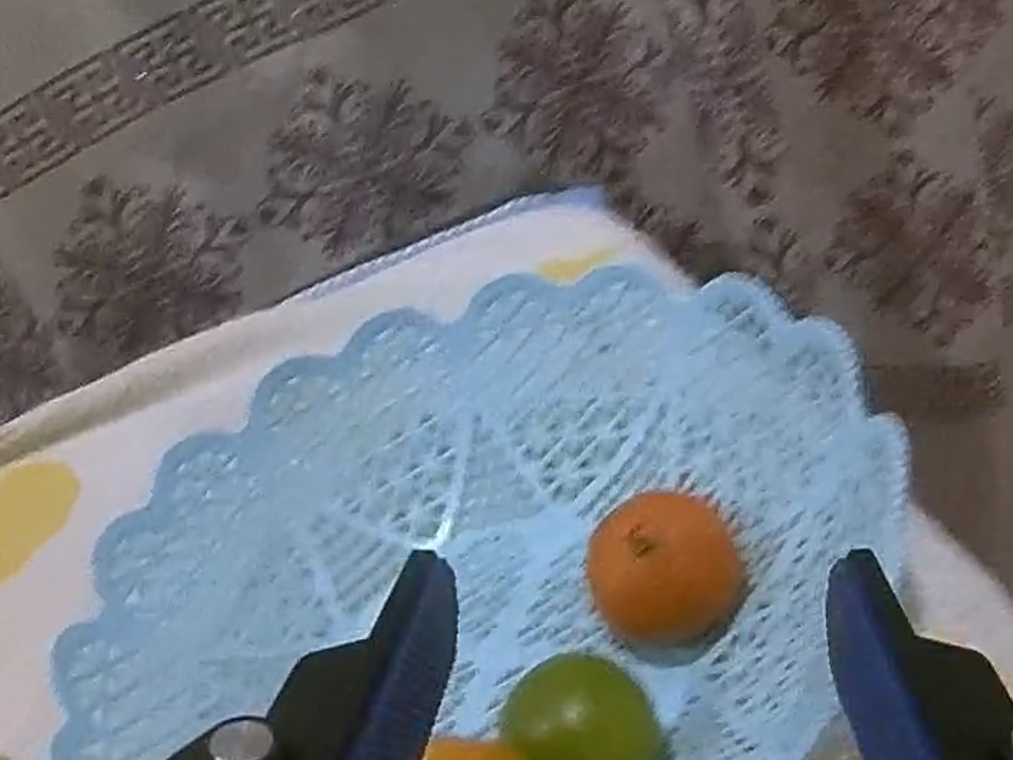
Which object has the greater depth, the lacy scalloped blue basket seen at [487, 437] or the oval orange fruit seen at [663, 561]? The lacy scalloped blue basket
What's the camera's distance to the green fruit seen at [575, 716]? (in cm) About 16.8 cm
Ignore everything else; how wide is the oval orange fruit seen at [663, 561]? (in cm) About 3.6 cm
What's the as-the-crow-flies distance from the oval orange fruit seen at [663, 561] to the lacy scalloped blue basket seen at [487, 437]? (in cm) About 10.0 cm
